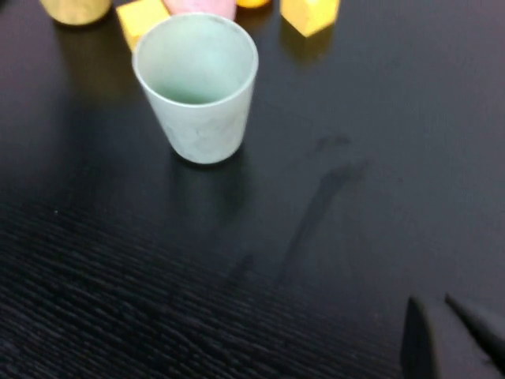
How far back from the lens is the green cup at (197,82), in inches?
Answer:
14.5 inches
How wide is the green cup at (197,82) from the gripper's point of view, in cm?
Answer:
7.6 centimeters
